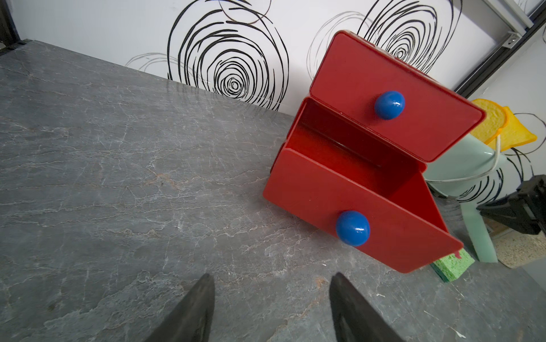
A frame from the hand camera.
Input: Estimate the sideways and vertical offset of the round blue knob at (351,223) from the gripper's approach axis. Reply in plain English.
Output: To line the gripper up with the round blue knob at (351,223) in its own frame, it should move 7.2 centimeters right and 2.7 centimeters down.
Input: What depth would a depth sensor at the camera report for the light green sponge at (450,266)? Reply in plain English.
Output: The distance between the lens and the light green sponge at (450,266) is 34.5 centimeters.
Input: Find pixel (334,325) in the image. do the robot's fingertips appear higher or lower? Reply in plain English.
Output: In the image, the robot's fingertips appear higher than pixel (334,325).
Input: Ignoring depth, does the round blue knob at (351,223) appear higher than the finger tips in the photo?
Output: Yes.
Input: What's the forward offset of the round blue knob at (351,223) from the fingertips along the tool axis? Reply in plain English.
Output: The axial distance from the jaws to the round blue knob at (351,223) is 7.1 centimeters.
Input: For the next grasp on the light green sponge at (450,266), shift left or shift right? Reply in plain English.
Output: For alignment with the light green sponge at (450,266), the direction of travel is right.
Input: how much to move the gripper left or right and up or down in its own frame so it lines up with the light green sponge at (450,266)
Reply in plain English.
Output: In the end effector's frame, pointing the fingers straight at the light green sponge at (450,266) calls for a shift of 32.4 centimeters right and 21.0 centimeters down.
